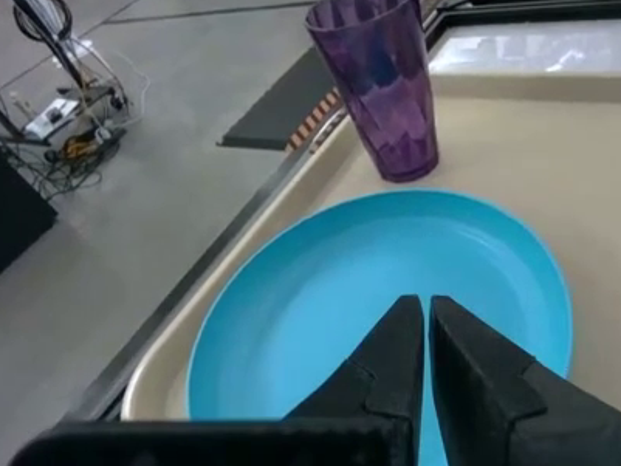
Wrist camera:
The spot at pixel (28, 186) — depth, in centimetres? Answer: about 245.6 cm
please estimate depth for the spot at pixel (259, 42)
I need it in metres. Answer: about 3.318 m
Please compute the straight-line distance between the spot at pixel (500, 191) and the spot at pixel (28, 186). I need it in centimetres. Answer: about 250.2 cm
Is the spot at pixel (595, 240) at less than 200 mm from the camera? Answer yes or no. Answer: no
